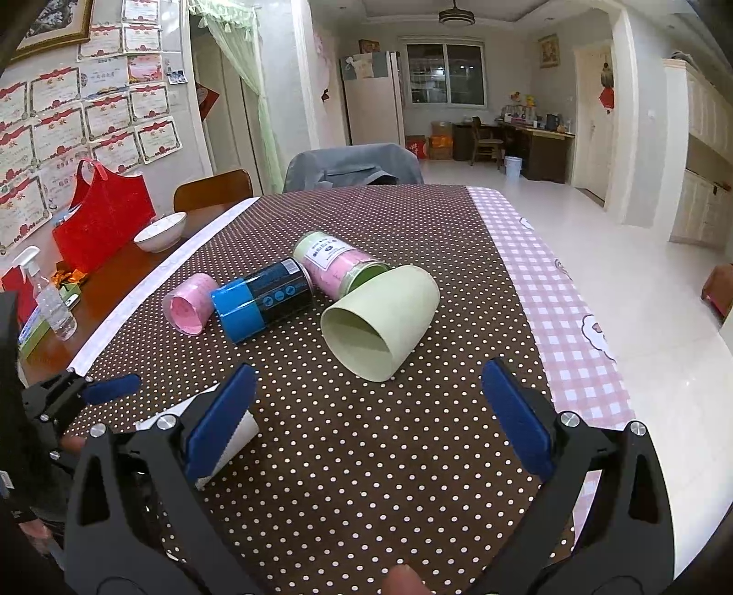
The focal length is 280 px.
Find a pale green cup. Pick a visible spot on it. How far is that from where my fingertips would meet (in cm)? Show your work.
Where the fingertips would meet: pixel (370, 361), depth ≈ 12.9 cm
Pale green cup: pixel (380, 316), depth ≈ 21.4 cm
Ahead = object depth - fingertip depth = 21.4 - 12.9 = 8.5 cm
Right of the fingertips ≈ 0.8 cm
Down from the fingertips ≈ -1.1 cm
Straight-line distance = sqrt(ahead^2 + right^2 + down^2) = sqrt(8.5^2 + 0.8^2 + (-1.1)^2) = 8.6 cm
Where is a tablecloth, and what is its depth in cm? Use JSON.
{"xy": [412, 457], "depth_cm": 18.4}
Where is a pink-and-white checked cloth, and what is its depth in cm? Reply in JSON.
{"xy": [563, 320], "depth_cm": 27.4}
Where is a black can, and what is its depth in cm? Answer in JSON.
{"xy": [265, 300], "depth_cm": 28.8}
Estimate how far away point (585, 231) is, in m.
1.909
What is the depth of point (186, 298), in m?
0.294
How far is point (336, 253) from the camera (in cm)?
31.5
